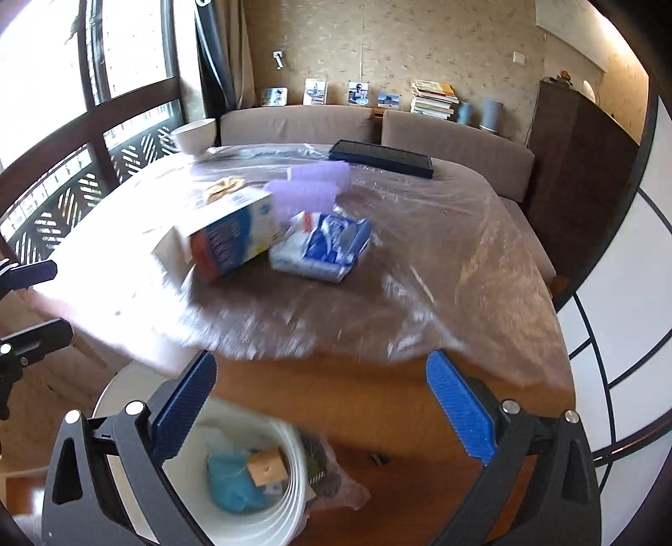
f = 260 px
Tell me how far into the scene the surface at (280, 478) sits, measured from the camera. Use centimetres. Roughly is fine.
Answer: Roughly 11 cm
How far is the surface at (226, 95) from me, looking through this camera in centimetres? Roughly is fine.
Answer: Roughly 120 cm
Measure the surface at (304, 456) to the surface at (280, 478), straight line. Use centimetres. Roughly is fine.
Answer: Roughly 2 cm
